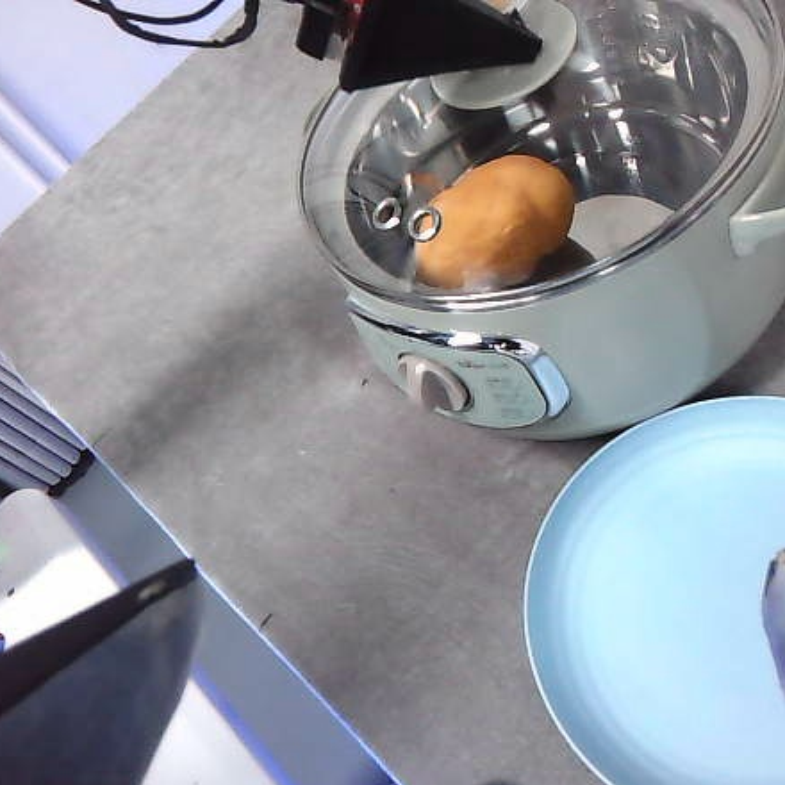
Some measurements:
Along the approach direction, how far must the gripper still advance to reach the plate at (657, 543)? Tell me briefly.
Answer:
Roughly 23.6 centimetres ahead of the tips.
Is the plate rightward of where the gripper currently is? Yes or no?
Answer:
Yes.
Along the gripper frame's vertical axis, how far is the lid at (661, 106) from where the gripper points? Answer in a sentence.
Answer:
You need 7.6 centimetres up.
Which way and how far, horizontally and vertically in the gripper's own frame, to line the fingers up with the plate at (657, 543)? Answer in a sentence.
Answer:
The in-plane displacement from the gripper axis to the plate at (657, 543) amounts to 8.5 centimetres right and 12.7 centimetres down.
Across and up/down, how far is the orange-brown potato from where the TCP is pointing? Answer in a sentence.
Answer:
1.0 centimetres right and 2.5 centimetres up should do it.
